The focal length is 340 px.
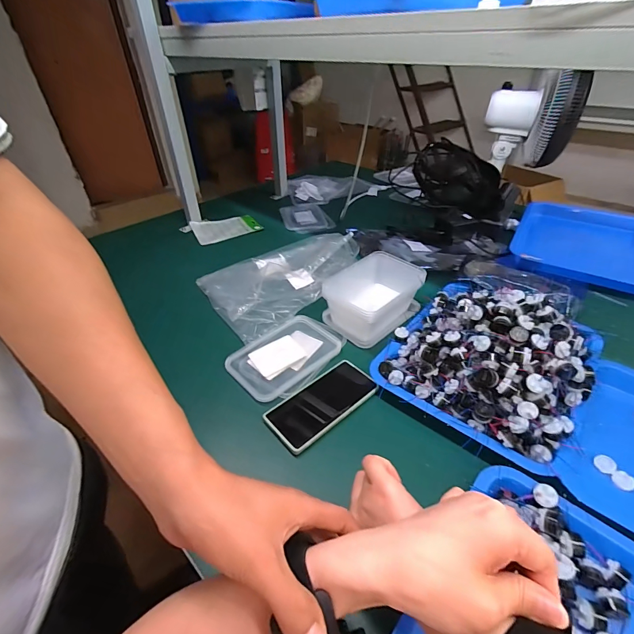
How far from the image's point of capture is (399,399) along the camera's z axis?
450 millimetres

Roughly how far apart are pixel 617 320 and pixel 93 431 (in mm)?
950

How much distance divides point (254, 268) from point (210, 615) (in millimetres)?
596

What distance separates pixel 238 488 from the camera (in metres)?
0.216

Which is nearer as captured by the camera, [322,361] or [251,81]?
[322,361]

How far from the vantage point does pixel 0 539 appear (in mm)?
249

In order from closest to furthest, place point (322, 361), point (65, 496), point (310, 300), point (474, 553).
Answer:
point (474, 553) < point (65, 496) < point (322, 361) < point (310, 300)

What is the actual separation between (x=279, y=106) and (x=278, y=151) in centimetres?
11.6

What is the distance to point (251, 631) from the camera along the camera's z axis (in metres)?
0.202

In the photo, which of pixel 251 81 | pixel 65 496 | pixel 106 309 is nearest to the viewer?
pixel 106 309

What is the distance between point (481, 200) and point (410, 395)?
704mm

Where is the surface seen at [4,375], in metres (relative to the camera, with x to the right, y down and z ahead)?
(-0.237, 0.044, 0.260)

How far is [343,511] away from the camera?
0.245 m

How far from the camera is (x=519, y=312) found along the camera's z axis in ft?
1.496

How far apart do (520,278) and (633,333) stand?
30.9cm

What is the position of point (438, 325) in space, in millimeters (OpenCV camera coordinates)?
(180, 13, 509)

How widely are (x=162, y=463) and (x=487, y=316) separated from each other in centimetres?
43.0

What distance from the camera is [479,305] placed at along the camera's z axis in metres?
0.479

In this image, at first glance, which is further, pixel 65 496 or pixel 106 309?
pixel 65 496

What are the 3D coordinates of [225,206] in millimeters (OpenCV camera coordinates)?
(-263, -319, 991)

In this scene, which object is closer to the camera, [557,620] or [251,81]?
[557,620]

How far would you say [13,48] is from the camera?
66.32 inches

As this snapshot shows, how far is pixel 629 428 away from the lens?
1.488 feet
